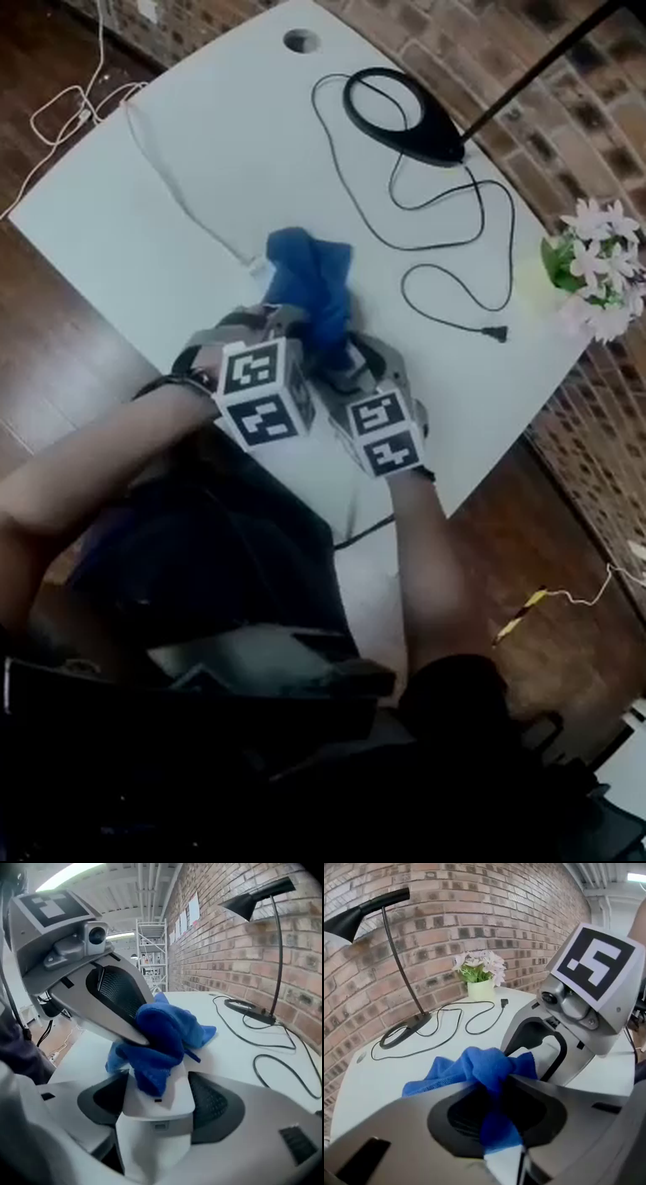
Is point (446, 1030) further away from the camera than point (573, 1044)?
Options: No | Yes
Yes
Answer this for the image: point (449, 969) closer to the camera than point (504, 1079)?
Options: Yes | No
No
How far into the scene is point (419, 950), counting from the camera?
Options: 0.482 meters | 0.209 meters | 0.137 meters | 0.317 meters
0.317 meters
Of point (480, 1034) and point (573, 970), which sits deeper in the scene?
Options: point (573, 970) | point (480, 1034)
point (480, 1034)
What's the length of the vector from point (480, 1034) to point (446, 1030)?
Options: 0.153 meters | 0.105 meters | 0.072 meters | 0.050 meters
0.105 meters
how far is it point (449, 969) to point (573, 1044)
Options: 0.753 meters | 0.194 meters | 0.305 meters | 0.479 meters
0.479 meters
